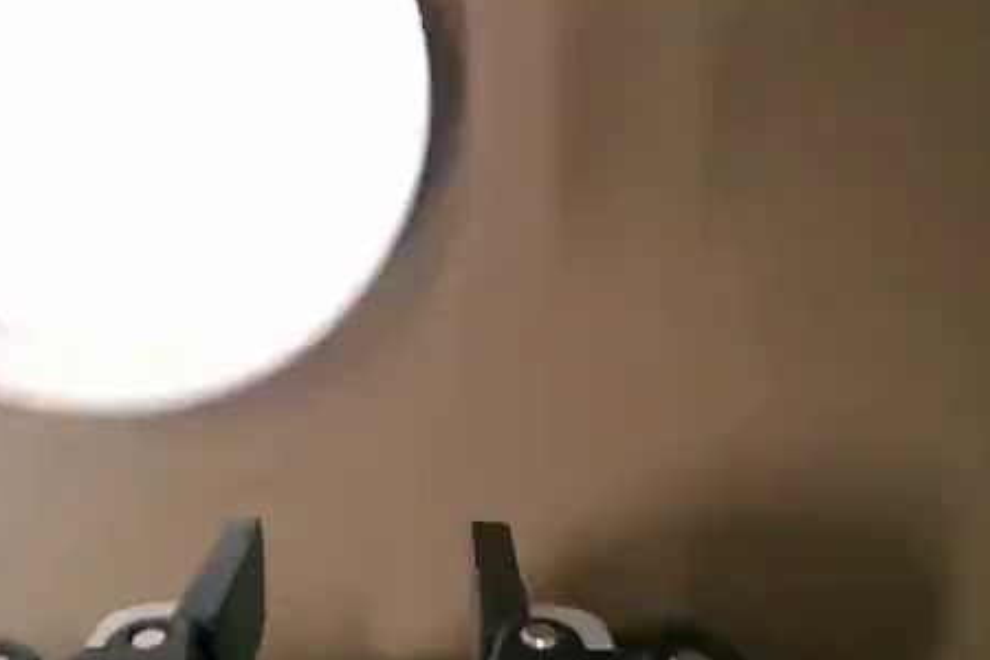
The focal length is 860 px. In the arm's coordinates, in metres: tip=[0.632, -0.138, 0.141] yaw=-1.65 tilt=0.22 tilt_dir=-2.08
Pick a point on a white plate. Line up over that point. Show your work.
White plate: at (97, 3)
Where the gripper would land: (312, 347)
Gap right in the picture ≈ -0.059 m
Gap up in the picture ≈ 0.109 m
Picture right, in the arm's axes = (cos(yaw), sin(yaw)) = (cos(-1.65), sin(-1.65)) = (-0.079, -0.997)
Picture up, in the arm's axes = (-sin(yaw), cos(yaw)) = (0.997, -0.079)
Move = gap right · picture right + gap up · picture up = -0.059 · (-0.079, -0.997) + 0.109 · (0.997, -0.079) = (0.113, 0.050) m
Target = tip + move = (0.632, -0.138) + (0.113, 0.050) = (0.745, -0.088) m
Distance to move = √(0.113² + 0.050²) = 0.124 m
Lined up already (within 0.02 m)? 0.124 ≥ 0.02, so no
